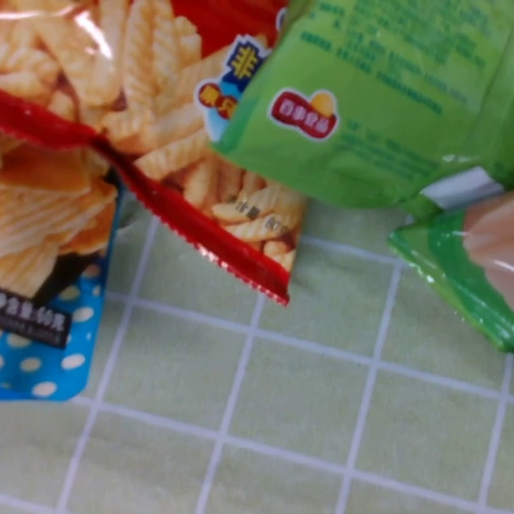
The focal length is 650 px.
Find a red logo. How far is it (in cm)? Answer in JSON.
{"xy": [313, 117], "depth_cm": 16.2}
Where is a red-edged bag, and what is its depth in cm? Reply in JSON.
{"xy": [134, 80], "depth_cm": 18.9}
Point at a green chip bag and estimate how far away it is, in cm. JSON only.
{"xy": [420, 104], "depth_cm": 17.4}
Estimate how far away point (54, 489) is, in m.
0.23
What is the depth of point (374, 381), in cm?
24.0
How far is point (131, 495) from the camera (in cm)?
23.3
